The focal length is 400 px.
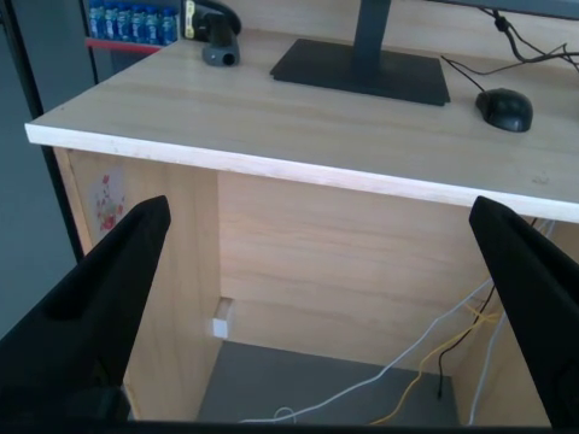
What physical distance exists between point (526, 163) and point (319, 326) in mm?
920

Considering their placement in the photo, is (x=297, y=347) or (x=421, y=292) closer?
(x=421, y=292)

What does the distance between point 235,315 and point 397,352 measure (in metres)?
0.515

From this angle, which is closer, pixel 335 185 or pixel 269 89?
pixel 335 185

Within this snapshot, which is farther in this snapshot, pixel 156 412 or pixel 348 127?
pixel 156 412

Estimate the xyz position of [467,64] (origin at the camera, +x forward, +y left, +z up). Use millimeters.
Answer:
(679, -306, 262)

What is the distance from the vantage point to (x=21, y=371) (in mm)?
68

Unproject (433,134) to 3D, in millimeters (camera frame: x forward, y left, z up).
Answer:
(420, -154, 87)

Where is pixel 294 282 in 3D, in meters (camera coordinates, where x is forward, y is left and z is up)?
(1.110, -0.017, -0.186)

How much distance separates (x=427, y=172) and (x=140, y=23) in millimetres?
1508

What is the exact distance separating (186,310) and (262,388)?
0.468 meters

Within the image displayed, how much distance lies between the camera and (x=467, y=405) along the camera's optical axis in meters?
1.104

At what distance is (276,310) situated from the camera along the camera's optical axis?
1.190m

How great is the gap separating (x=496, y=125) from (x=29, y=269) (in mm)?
1718

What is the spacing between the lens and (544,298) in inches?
3.66

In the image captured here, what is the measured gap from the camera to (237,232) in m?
1.029

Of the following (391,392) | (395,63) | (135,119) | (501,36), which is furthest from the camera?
(391,392)

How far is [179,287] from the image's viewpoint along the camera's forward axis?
79.9 cm

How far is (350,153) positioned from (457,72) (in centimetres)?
38.4

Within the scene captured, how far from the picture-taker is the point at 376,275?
1.046m

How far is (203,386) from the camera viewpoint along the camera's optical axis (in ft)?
3.746

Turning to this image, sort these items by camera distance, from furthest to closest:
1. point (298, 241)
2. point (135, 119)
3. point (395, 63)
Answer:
point (298, 241)
point (395, 63)
point (135, 119)

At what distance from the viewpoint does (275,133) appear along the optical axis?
0.385 metres
